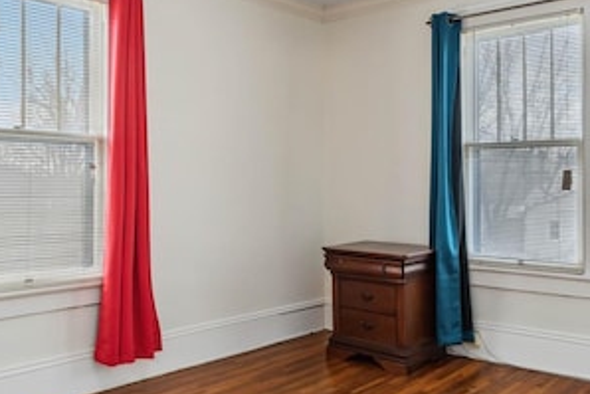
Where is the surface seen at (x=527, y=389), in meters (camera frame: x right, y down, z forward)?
(1.38, 1.14, 3.65)

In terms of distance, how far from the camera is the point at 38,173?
3675 mm

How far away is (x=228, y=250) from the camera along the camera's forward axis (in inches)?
181

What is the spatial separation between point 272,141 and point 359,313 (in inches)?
58.4

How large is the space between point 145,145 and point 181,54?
75cm

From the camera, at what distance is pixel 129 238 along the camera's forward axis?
380 centimetres

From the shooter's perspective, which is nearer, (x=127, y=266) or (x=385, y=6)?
(x=127, y=266)

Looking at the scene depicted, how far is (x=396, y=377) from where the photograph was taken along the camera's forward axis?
397 centimetres

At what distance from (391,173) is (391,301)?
111cm

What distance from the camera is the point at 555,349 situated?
3.92m

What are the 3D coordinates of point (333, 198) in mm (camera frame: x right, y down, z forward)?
(334, 11, 5232)

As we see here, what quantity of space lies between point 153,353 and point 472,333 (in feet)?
6.78

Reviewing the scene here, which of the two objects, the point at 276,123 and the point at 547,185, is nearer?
the point at 547,185

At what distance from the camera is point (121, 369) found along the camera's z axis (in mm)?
4017

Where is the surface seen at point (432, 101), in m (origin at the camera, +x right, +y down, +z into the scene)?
(0.99, -0.68, 4.38)

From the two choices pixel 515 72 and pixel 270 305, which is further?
pixel 270 305

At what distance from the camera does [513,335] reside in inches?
162

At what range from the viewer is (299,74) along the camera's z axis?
16.7ft

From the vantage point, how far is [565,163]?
3.87 meters

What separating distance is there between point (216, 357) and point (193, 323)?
32 cm

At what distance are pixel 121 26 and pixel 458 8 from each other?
225 cm
